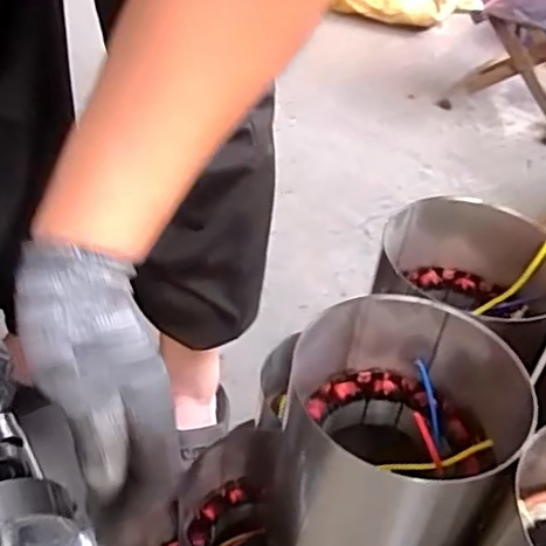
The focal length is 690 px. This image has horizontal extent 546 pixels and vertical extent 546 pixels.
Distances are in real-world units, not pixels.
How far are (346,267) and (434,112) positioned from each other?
0.603m

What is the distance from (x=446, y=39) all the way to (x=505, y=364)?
5.728ft

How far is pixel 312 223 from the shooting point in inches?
48.73

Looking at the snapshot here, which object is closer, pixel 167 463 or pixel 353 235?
pixel 167 463

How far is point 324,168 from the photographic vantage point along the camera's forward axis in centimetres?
138.7

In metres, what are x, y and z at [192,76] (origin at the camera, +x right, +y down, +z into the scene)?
(-0.040, -0.096, 0.338)

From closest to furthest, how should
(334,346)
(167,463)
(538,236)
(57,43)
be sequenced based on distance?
1. (167,463)
2. (334,346)
3. (538,236)
4. (57,43)

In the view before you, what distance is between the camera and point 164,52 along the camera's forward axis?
0.335 m

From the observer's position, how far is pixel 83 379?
1.101 feet

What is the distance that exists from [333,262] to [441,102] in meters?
0.658

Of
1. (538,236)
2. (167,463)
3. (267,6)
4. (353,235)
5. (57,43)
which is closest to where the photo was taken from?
(267,6)

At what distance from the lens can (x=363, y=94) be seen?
5.308 feet

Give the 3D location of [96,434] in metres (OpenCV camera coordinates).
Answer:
(-0.089, 0.081, 0.340)

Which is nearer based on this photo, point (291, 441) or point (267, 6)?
point (267, 6)

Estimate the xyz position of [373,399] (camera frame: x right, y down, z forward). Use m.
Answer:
(0.062, 0.078, 0.422)

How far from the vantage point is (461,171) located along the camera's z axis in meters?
1.387

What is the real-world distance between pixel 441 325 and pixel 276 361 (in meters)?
0.197

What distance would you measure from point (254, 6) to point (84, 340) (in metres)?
0.180

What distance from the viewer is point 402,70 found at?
1726 millimetres

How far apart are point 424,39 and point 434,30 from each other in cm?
7.5

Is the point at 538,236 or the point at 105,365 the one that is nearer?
the point at 105,365

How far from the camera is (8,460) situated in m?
0.426

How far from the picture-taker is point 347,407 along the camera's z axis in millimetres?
421
